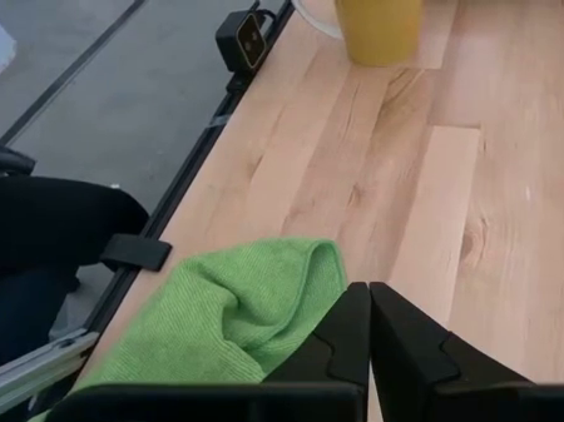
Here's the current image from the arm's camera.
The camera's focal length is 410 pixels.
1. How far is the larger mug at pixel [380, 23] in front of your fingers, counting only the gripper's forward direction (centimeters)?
About 32.9 centimeters along the axis.
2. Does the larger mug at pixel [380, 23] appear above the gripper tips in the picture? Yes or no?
Yes.
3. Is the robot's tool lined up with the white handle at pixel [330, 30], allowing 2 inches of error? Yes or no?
no
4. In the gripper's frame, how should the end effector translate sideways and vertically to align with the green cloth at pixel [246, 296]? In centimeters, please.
In the gripper's own frame, pointing the fingers straight at the green cloth at pixel [246, 296] calls for a shift of 6.8 centimeters left and 8.0 centimeters down.
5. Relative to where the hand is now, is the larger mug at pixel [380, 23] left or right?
From what I can see, right.
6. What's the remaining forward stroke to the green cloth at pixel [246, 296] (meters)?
The green cloth at pixel [246, 296] is 0.141 meters ahead.
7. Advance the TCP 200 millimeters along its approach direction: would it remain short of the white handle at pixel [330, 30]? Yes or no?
yes
